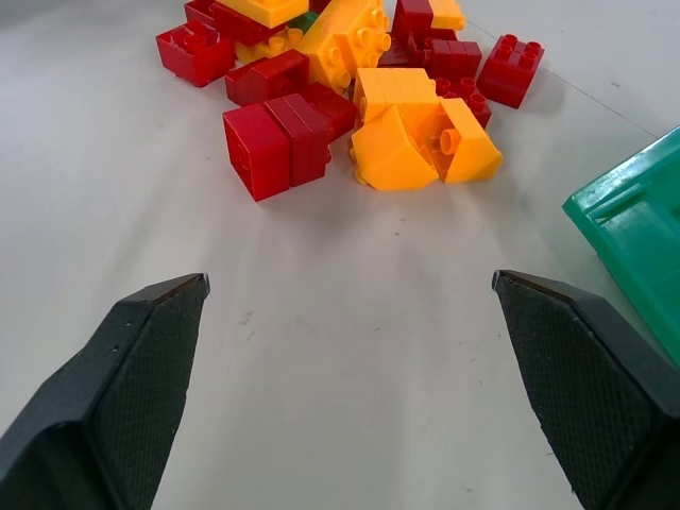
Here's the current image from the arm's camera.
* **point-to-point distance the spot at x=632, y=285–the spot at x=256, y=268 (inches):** 6.4
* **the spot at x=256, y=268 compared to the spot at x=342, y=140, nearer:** spot at x=256, y=268
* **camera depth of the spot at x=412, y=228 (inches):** 8.0
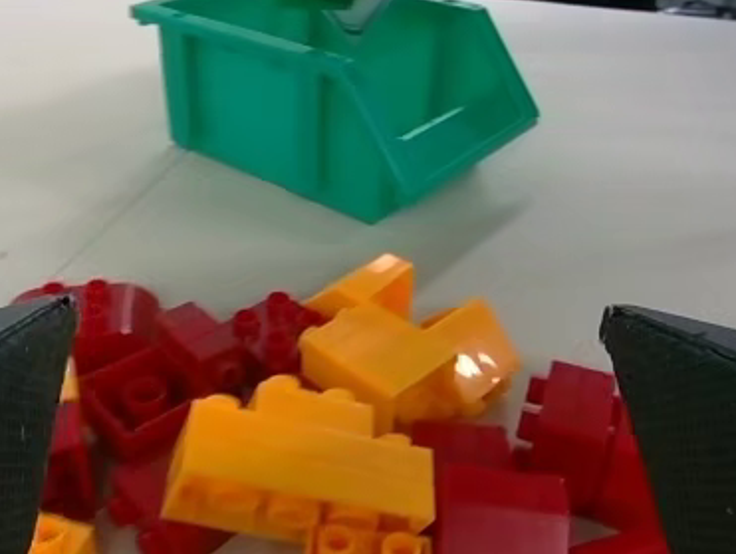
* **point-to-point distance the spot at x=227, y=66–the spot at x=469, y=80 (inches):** 5.0
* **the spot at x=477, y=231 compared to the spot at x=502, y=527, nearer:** spot at x=502, y=527
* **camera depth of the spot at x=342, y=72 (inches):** 12.6
